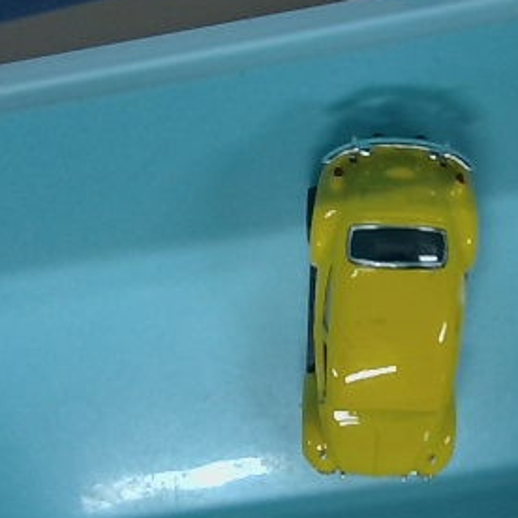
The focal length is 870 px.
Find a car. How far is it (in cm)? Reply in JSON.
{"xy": [391, 209], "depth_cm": 22.6}
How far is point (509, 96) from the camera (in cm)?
24.1
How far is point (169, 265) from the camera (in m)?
0.26
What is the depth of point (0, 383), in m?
0.28
